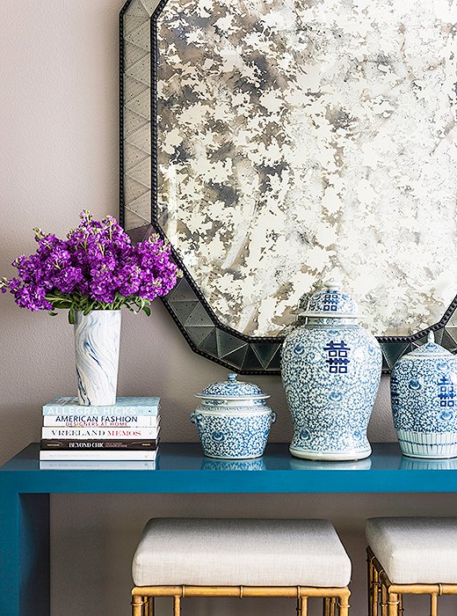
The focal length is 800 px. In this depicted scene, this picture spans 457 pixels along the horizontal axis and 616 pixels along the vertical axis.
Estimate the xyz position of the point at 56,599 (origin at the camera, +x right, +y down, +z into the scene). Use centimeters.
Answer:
(-48, 82, 226)

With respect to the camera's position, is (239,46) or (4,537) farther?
(239,46)

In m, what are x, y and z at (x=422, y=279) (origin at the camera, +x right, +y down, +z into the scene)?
(0.54, -0.08, 2.24)

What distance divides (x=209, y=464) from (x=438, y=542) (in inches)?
22.0

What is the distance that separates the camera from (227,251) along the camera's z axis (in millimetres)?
2225

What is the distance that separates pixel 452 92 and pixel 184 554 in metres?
1.43

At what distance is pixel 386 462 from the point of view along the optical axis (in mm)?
1951

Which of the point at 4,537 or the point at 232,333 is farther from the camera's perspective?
the point at 232,333

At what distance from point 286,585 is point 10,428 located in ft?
3.07

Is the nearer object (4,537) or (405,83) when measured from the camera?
(4,537)

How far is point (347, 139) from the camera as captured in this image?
2236 millimetres

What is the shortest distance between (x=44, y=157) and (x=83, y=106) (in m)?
0.18

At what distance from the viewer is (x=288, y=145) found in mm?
2230

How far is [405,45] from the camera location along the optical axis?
224cm

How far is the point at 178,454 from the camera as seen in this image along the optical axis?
80.8 inches

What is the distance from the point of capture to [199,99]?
222cm

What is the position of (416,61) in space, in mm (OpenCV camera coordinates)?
(524, -689, 2238)

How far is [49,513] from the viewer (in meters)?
2.25

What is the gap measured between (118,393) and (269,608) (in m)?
0.74

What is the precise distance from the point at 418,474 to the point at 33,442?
3.52 feet

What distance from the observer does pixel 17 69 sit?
88.8 inches
